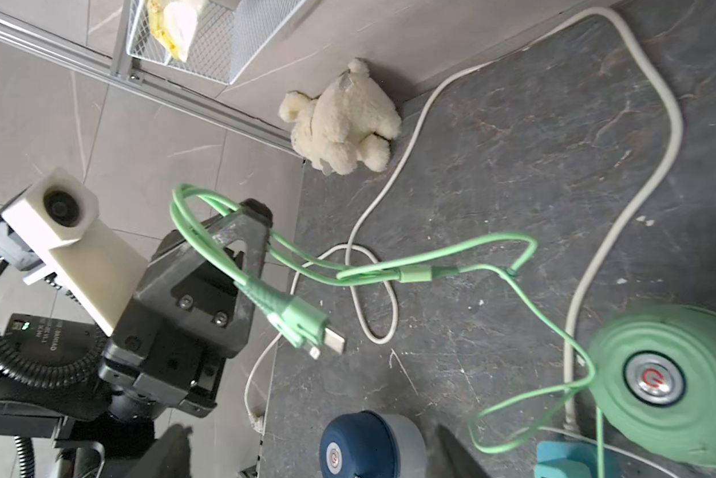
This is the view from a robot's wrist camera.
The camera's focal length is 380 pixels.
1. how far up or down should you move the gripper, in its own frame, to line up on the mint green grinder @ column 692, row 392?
Shift 0.080 meters down.
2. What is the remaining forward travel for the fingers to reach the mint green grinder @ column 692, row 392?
I'd say 0.085 meters.
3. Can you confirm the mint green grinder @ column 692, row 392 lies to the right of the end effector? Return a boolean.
true
